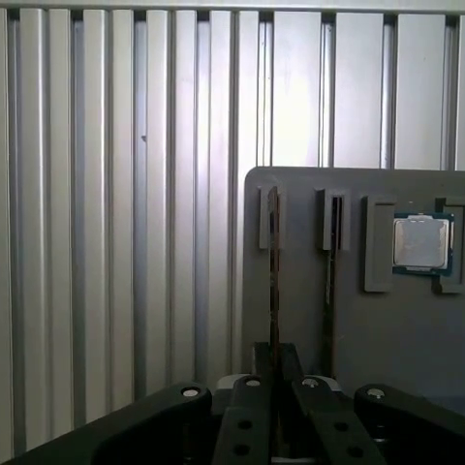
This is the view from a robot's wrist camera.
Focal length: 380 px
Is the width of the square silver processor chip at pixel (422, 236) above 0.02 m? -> Yep
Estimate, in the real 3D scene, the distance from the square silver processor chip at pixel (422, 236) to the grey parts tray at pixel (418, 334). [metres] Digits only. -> 0.063
